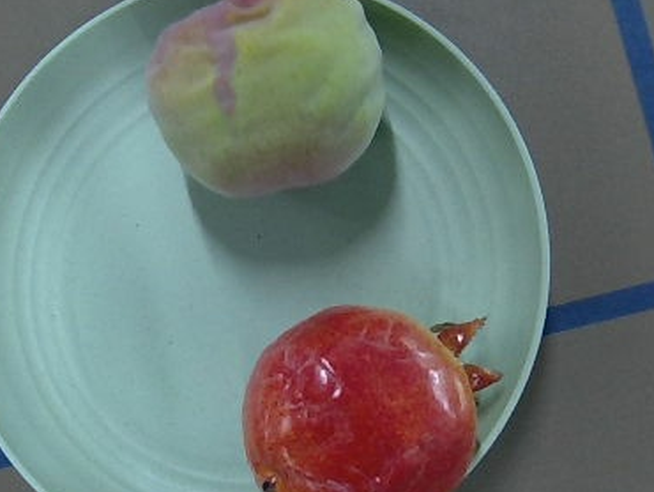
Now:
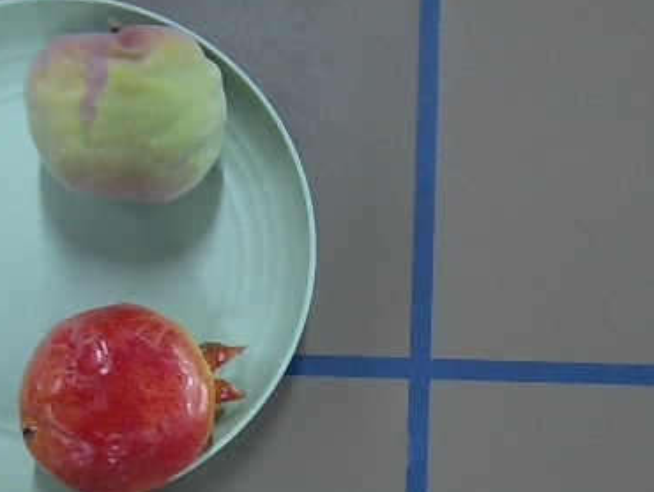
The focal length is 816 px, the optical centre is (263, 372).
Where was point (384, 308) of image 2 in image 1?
[637, 220]
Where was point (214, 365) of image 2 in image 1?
[456, 350]
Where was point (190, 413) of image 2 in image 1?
[450, 416]
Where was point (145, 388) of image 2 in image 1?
[391, 401]
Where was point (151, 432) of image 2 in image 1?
[413, 452]
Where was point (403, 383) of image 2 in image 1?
out of view
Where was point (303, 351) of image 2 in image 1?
[553, 302]
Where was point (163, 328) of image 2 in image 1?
[387, 323]
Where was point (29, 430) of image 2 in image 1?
[268, 484]
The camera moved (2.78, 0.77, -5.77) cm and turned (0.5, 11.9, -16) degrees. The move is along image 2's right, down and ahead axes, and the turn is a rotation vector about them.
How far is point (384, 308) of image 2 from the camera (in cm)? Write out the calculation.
In image 1: (637, 220)
Lens distortion: small
Without the rotation = (637, 220) rotated by (-0.5, -11.9, 16) degrees = (473, 316)
Parallax in x = 473 - 384 = 89 px
Pixels from centre = 473 - 263 = 210 px
Depth = (focal length · move right - pixels from centre · move ahead) / parallax = (816 · 2.78 - 210 · (-5.77)) / 89 = (2268.48 - (-1211.7)) / 89 = 3480.18 / 89 = 39.1 cm
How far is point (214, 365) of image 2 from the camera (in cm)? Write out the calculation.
In image 1: (456, 350)
Lens distortion: small
Without the rotation = (456, 350) rotated by (-0.5, -11.9, 16) degrees = (283, 387)
Parallax in x = 283 - 214 = 69 px
Pixels from centre = 283 - 263 = 20 px
Depth = (focal length · move right - pixels from centre · move ahead) / parallax = (816 · 2.78 - 20 · (-5.77)) / 69 = (2268.48 - (-115.4)) / 69 = 2383.88 / 69 = 34.5 cm
